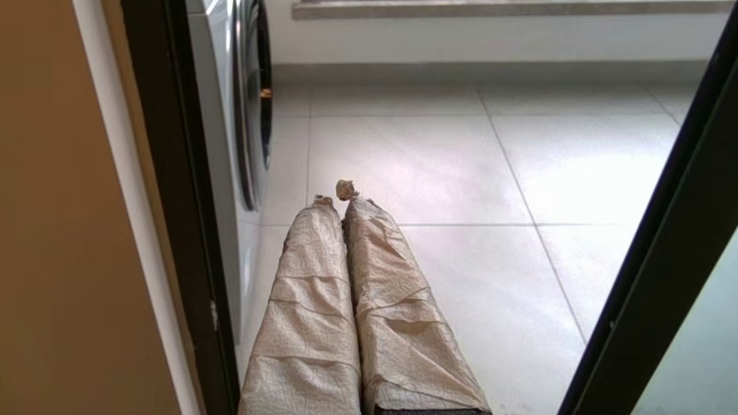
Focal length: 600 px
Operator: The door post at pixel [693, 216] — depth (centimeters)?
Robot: Roughly 69.5 centimetres.
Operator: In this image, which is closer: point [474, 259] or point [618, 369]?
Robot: Point [618, 369].
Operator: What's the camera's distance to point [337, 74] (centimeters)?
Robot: It's 246.9 centimetres away.
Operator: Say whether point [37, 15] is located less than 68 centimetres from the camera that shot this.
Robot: Yes
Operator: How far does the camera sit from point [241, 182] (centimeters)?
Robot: It's roughly 112.0 centimetres from the lens.
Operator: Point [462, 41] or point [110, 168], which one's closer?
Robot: Point [110, 168] is nearer the lens.
